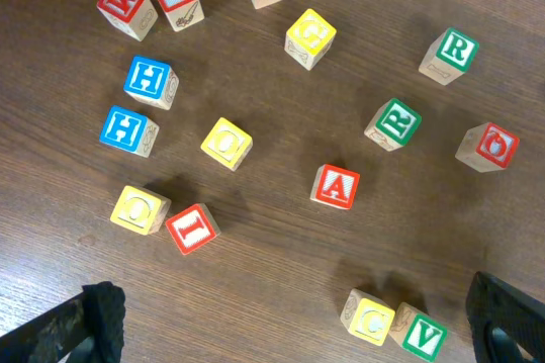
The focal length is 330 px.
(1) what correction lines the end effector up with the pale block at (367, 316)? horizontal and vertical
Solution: 6.6 centimetres right and 13.7 centimetres down.
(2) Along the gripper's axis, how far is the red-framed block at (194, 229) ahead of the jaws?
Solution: Roughly 14.3 centimetres.
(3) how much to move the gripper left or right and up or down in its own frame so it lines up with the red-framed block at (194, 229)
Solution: 7.0 centimetres left and 7.2 centimetres down.
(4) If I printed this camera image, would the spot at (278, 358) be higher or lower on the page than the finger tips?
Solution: Lower.
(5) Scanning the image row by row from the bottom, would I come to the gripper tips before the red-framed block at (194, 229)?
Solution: Yes.
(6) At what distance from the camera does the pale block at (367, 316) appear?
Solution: Roughly 25.9 centimetres.
